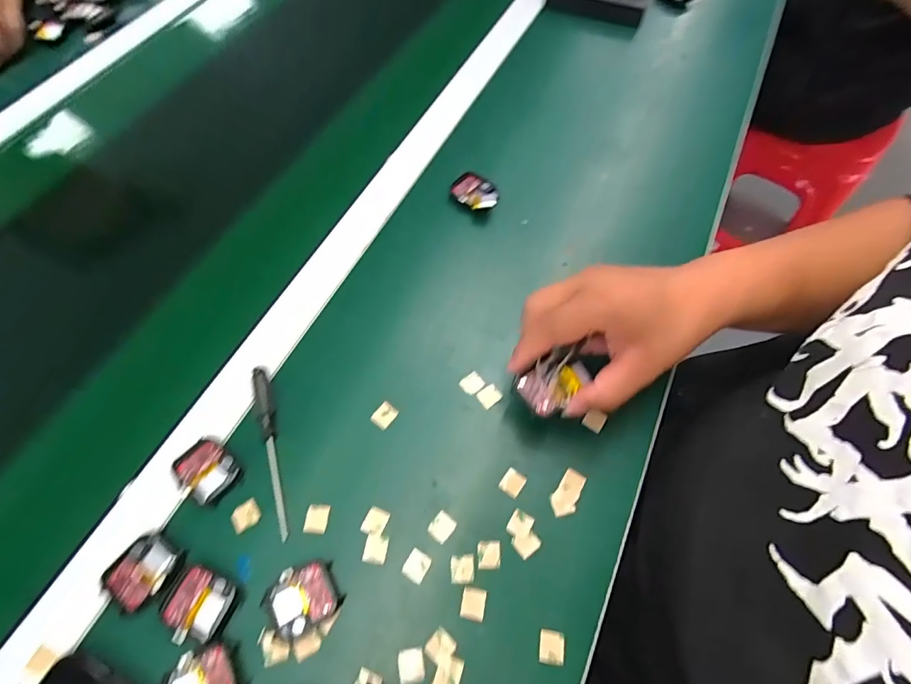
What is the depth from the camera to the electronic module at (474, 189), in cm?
45.1
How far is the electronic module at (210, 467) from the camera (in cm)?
33.2
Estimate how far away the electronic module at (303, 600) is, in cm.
29.7
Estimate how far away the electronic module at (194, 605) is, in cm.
29.3
